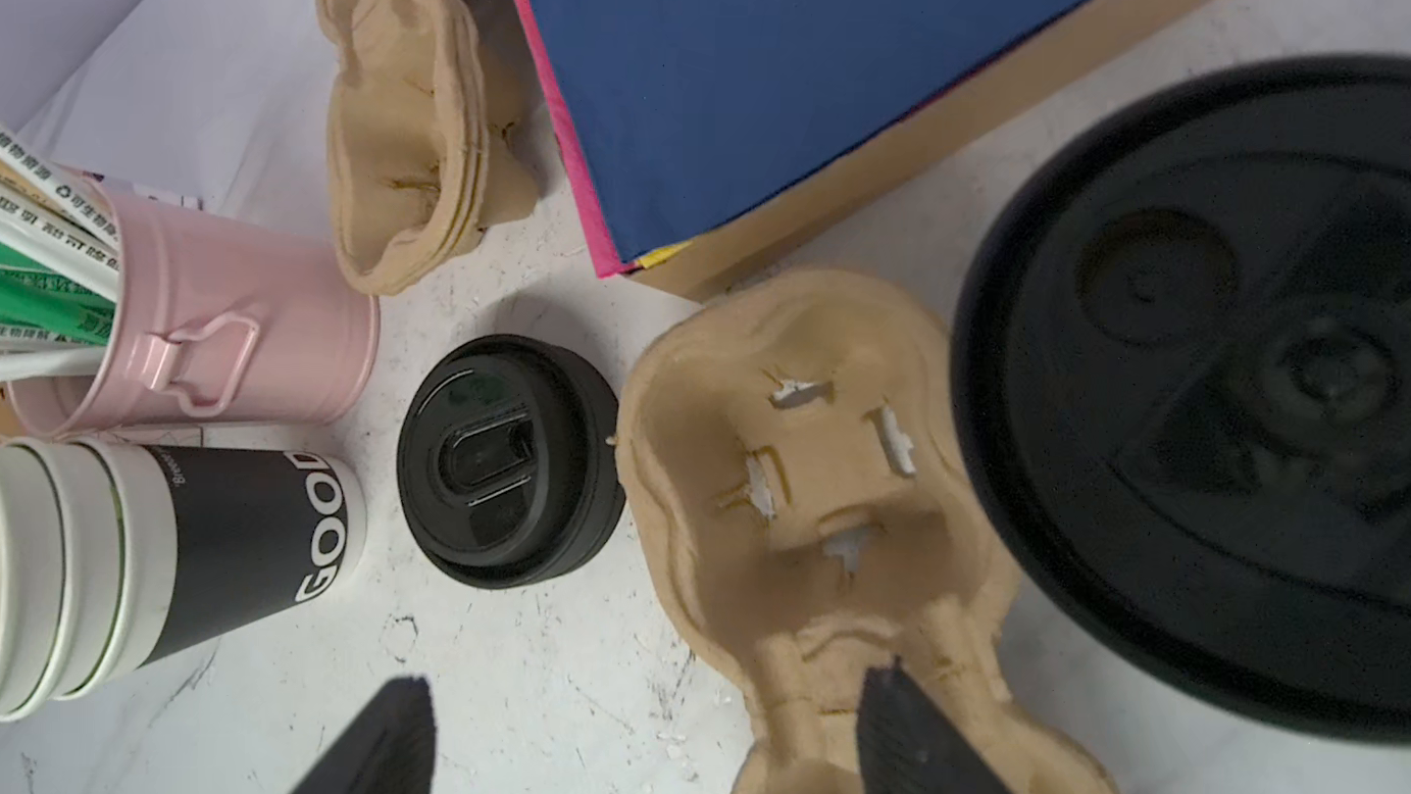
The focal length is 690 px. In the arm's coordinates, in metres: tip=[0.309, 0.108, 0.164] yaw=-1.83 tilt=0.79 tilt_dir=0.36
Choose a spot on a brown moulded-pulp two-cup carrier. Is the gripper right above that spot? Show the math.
Brown moulded-pulp two-cup carrier: at (829, 565)
Where the gripper would land: (866, 563)
Error right in the image ≈ -0.013 m
Error up in the image ≈ -0.003 m
Image right, in the arm's axes = (cos(yaw), sin(yaw)) = (cos(-1.83), sin(-1.83)) = (-0.256, -0.967)
Image up, in the arm's axes = (-sin(yaw), cos(yaw)) = (0.967, -0.256)
Move = error right × image right + error up × image up = -0.013 × (-0.256, -0.967) + (-0.003) × (0.967, -0.256) = (0.000, 0.013) m
Goal = tip + move = (0.309, 0.108) + (0.000, 0.013) = (0.309, 0.121) m
Length of the move = √(0.000² + 0.013²) = 0.013 m
Lined up (within 0.02 m)? 0.013 < 0.02, so yes
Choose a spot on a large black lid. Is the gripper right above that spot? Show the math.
Large black lid: at (1293, 361)
Where the gripper would land: (866, 563)
Error right in the image ≈ 0.078 m
Error up in the image ≈ 0.045 m
Image right, in the arm's axes = (cos(yaw), sin(yaw)) = (cos(-1.83), sin(-1.83)) = (-0.256, -0.967)
Image up, in the arm's axes = (-sin(yaw), cos(yaw)) = (0.967, -0.256)
Move = error right × image right + error up × image up = 0.078 × (-0.256, -0.967) + 0.045 × (0.967, -0.256) = (0.024, -0.087) m
Goal = tip + move = (0.309, 0.108) + (0.024, -0.087) = (0.333, 0.021) m
Length of the move = √(0.024² + (-0.087)²) = 0.090 m
Lined up (within 0.02 m)? 0.090 ≥ 0.02, so no
